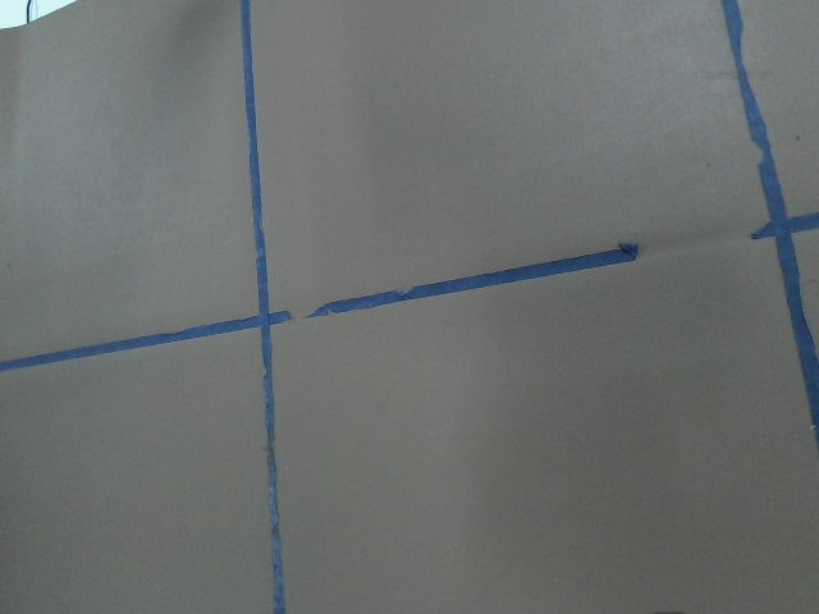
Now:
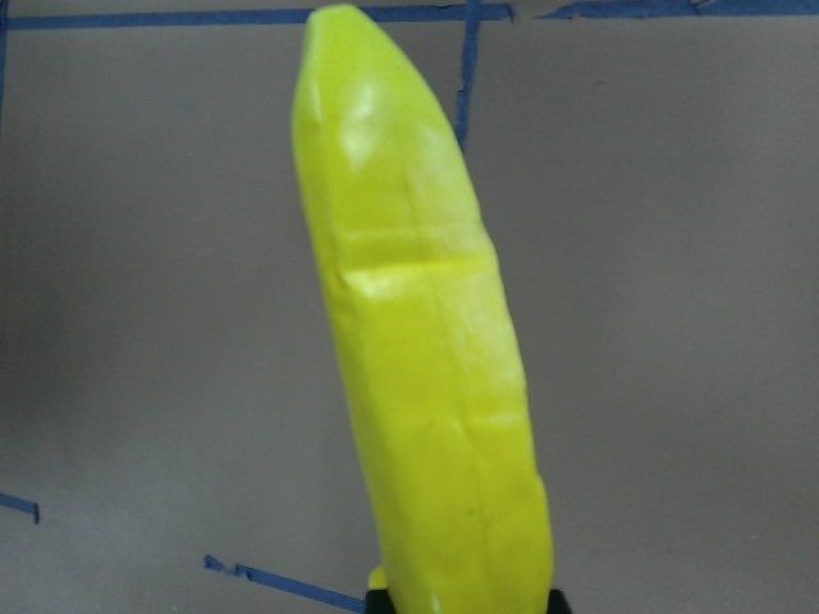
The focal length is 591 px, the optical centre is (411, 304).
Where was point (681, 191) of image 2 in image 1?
[419, 425]
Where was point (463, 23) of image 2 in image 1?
[259, 328]
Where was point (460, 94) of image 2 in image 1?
[265, 378]
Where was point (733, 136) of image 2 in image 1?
[443, 379]
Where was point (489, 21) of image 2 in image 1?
[275, 324]
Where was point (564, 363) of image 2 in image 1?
[371, 576]
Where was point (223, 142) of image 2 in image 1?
[113, 439]
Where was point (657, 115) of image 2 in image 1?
[392, 373]
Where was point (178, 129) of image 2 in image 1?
[82, 434]
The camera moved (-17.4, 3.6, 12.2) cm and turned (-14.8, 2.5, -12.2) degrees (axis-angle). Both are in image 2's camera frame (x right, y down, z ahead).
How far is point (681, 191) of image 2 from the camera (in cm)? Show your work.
In image 1: (419, 425)
Lens distortion: small
With the camera's turn undone = (419, 425) rotated by (14.8, -2.5, 12.2) degrees = (384, 268)
Disparity in x = 384 - 681 = -297 px
Pixels from centre = 384 - 411 = -27 px
Depth = (focal length * move right - pixels from centre * move ahead) / disparity = (591 * (-17.4) - (-27) * 12.2) / (-297) = (-10283.4 - (-329.4)) / (-297) = -9954 / (-297) = 33.5 cm
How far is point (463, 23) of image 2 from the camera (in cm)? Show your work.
In image 1: (259, 328)
Lens distortion: small
With the camera's turn undone = (259, 328) rotated by (14.8, -2.5, 12.2) degrees = (241, 136)
Disparity in x = 241 - 463 = -222 px
Pixels from centre = 241 - 411 = -170 px
Depth = (focal length * move right - pixels from centre * move ahead) / disparity = (591 * (-17.4) - (-170) * 12.2) / (-222) = (-10283.4 - (-2074)) / (-222) = -8209.4 / (-222) = 37.0 cm
